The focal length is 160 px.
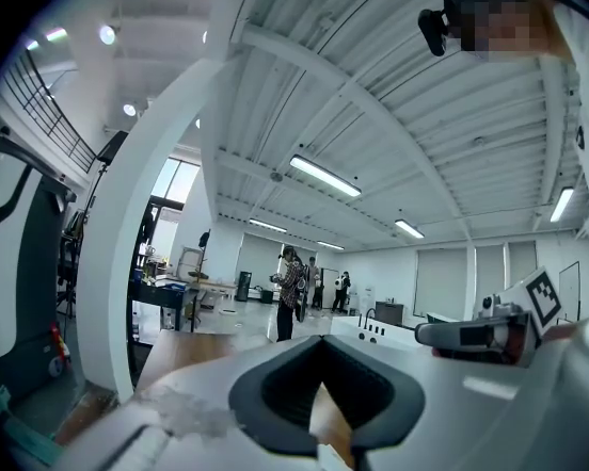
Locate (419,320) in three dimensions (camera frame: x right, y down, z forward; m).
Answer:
(3.463, 2.331, 3.312)

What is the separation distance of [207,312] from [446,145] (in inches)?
198.67

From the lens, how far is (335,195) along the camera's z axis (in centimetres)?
316.5

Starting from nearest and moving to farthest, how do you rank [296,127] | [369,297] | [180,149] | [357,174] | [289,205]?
[296,127] < [357,174] < [289,205] < [369,297] < [180,149]

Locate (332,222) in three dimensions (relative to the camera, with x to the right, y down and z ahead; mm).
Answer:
(1057, -386, 4456)

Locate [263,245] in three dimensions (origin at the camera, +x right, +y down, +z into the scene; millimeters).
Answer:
(-1161, 365, 5937)

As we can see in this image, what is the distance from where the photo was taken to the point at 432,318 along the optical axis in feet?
8.879

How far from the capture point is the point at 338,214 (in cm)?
392.1

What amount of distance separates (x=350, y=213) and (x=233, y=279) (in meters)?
4.426

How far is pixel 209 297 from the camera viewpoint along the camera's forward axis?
4384 millimetres

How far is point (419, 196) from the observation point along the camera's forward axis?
7.882 feet

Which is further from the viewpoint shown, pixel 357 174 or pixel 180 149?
pixel 180 149

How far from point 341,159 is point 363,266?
4269 mm

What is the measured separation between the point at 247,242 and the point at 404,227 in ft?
16.181

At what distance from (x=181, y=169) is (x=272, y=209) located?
14.641 ft

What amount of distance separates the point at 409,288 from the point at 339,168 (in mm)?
3989

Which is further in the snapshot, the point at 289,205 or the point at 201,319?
the point at 289,205

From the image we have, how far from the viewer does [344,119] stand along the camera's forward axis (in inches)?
64.33

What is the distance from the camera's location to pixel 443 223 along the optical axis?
2.822 metres

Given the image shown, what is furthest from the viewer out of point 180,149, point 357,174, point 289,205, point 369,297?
point 180,149

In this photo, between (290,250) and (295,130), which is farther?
(290,250)

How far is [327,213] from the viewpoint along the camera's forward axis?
4.036 meters

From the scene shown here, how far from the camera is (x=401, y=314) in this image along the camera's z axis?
12.382ft
